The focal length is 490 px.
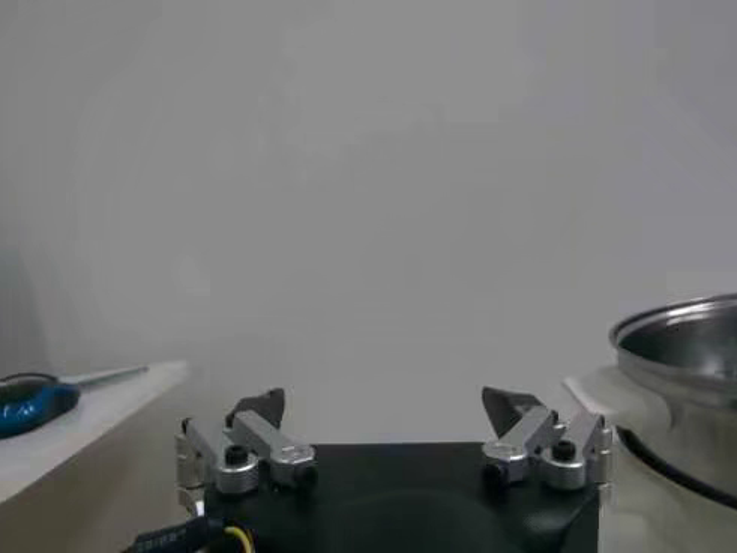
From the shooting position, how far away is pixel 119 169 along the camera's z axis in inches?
26.87

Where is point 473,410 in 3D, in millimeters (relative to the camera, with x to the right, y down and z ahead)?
(141, 180, 664)

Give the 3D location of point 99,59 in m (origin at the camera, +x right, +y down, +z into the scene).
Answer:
(-0.375, -0.302, 0.676)

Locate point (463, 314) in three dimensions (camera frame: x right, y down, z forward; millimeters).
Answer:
(124, 51, 654)

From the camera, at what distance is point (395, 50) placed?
64.1 cm

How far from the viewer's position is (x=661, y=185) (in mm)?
620

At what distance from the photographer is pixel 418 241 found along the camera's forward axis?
65.3 centimetres

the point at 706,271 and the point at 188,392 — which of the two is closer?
the point at 706,271

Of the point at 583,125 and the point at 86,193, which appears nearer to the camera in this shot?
the point at 583,125

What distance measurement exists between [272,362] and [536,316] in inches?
14.19

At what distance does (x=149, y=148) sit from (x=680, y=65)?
697mm

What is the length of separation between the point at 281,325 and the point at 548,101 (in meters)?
0.454

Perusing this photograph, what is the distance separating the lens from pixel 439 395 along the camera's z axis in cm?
66.6

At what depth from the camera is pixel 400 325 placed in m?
0.663

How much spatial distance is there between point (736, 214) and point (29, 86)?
959 millimetres

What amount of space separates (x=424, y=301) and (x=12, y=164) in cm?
61.9

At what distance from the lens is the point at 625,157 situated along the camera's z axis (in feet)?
2.042

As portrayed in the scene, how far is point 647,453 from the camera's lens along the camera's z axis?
12.98 inches

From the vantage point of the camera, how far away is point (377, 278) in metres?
0.661

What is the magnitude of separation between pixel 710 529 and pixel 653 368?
0.093 metres

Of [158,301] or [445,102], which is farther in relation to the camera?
[158,301]
